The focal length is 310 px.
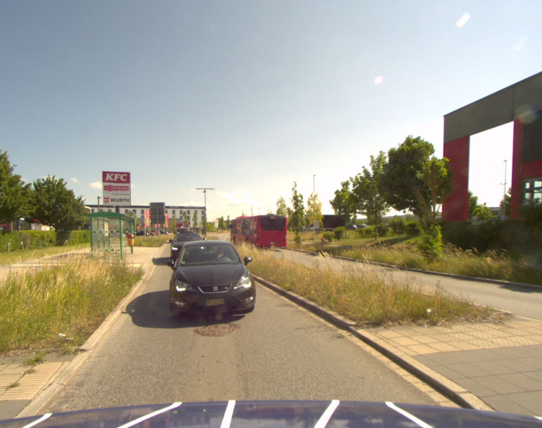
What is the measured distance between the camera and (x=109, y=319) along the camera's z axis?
542 cm

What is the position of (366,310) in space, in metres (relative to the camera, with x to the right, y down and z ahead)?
(1.38, 1.46, 4.66)

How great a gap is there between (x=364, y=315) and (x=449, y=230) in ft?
59.7

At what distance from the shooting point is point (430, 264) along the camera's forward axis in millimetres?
14576

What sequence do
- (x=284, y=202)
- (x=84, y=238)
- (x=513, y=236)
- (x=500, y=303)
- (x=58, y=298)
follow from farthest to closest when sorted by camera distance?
(x=284, y=202) > (x=84, y=238) > (x=513, y=236) > (x=500, y=303) > (x=58, y=298)

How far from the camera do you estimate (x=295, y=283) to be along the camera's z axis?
7.87 meters

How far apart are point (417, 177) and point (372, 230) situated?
13.3 m

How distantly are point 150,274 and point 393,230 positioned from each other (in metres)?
29.7

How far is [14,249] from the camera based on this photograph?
59.6 ft

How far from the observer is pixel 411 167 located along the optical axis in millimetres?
23113

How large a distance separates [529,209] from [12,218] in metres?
28.9

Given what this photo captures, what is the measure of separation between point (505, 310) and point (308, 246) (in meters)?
20.2

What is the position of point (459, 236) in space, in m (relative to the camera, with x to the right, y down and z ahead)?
(10.67, 1.43, 19.35)

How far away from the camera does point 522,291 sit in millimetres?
9743

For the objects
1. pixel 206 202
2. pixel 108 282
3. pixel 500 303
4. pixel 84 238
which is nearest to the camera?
pixel 108 282

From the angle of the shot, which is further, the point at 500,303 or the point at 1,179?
the point at 1,179

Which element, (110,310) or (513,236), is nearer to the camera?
(110,310)

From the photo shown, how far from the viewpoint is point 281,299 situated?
7.62 metres

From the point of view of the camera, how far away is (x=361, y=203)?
30.9m

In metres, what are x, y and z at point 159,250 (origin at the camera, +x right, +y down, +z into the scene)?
(-9.42, 3.03, 24.29)

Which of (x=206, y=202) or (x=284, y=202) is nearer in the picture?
(x=206, y=202)

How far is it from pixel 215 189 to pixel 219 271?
117ft

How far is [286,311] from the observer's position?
6.49 metres
